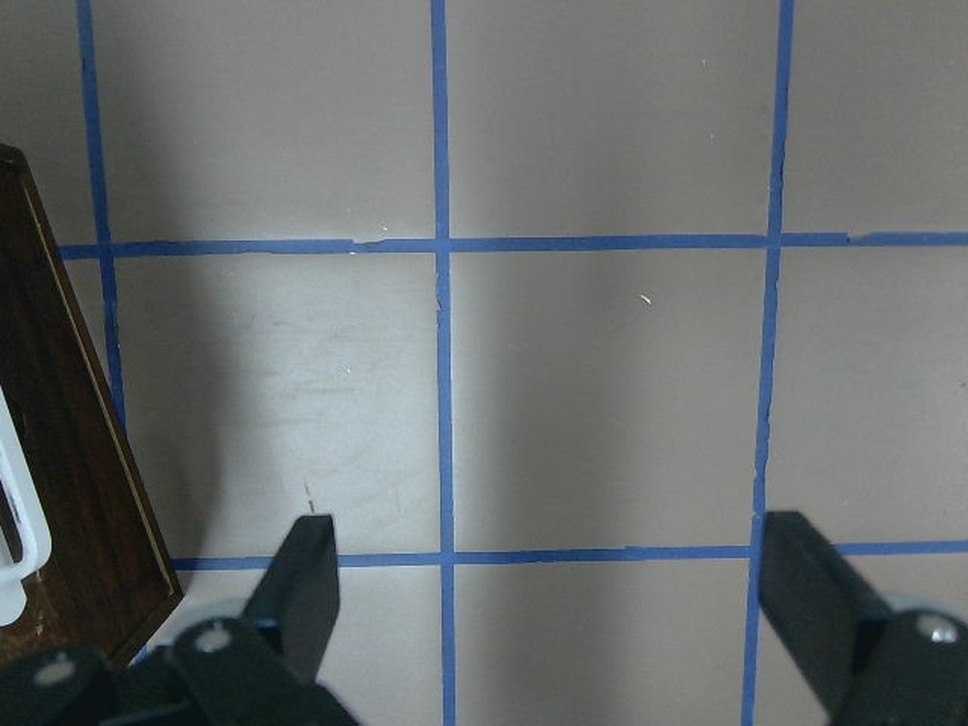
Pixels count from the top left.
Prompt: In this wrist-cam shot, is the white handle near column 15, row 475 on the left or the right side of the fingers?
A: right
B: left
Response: B

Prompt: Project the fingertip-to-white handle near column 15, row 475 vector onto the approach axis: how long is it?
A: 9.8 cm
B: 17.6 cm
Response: B

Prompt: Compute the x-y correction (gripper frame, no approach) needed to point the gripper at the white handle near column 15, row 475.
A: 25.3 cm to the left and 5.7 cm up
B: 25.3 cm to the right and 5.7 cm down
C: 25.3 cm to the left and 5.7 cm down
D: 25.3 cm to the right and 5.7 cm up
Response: C

